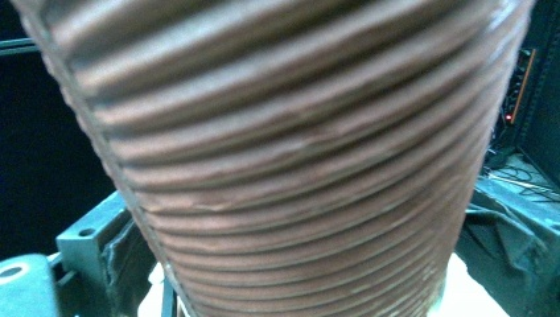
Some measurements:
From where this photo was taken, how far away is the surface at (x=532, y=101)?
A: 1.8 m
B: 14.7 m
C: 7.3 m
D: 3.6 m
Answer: A
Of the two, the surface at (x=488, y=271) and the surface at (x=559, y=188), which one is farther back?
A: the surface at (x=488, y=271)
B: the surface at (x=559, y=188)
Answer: B
